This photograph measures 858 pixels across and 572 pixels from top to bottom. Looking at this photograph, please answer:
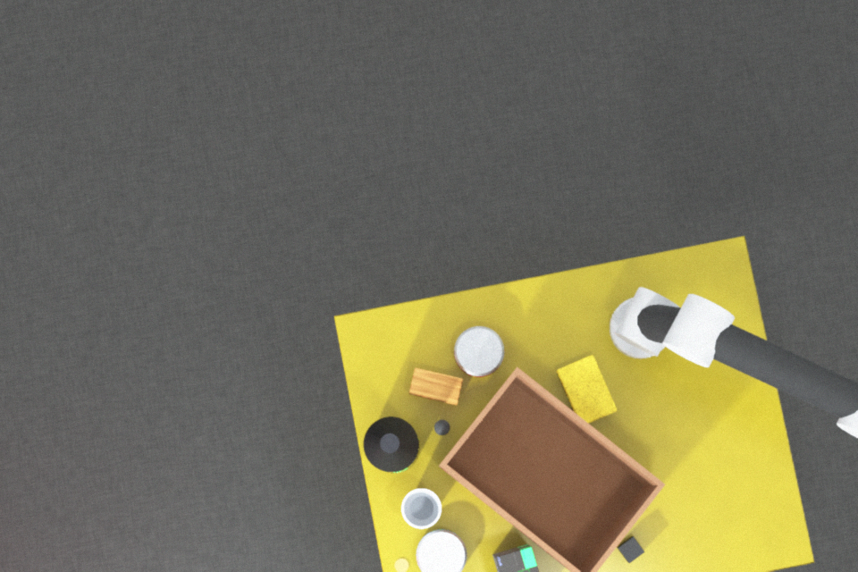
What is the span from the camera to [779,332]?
415.6 cm

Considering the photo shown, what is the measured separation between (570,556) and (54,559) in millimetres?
1266

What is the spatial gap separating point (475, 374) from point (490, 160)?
3.041 ft

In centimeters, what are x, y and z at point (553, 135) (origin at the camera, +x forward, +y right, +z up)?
(420.0, 26.3, 31.8)

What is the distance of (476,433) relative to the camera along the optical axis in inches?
133.38

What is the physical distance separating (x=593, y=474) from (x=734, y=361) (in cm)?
43.5

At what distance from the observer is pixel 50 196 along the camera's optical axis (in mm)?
4193

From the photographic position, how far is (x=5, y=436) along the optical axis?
414.2 centimetres

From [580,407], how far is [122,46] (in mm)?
1436

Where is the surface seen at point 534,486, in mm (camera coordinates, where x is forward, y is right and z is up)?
(3378, 180, -340)

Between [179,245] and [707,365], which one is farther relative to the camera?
[179,245]

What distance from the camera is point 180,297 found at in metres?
4.170

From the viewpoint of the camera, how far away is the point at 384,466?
10.307 feet

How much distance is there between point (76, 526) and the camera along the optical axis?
4123mm

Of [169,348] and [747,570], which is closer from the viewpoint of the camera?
[747,570]

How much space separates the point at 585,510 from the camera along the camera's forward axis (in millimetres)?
3374

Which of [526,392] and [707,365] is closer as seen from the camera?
[707,365]

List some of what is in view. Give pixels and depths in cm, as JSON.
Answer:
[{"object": "can", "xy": [441, 552], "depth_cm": 333.6}]
